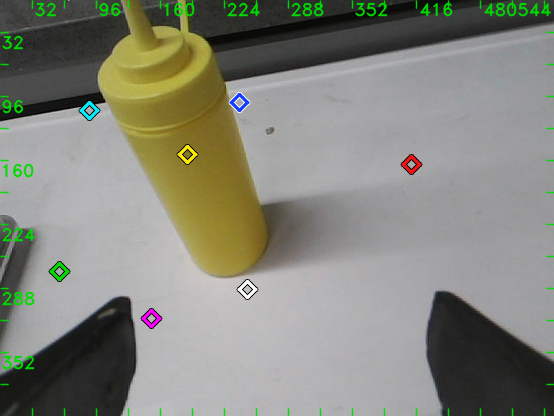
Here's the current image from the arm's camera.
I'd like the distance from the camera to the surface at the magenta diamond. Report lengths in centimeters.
Estimated at 32.6 cm.
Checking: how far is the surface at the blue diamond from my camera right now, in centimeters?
47.0 cm.
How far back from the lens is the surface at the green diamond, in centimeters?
About 37.0 cm from the camera.
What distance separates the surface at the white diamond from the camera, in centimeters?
It's about 32.6 cm away.
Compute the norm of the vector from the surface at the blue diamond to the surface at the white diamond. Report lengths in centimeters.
Straight line: 22.2 cm.
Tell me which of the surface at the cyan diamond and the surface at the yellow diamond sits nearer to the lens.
The surface at the yellow diamond, I think.
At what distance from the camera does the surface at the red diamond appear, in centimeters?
That's 37.5 cm.
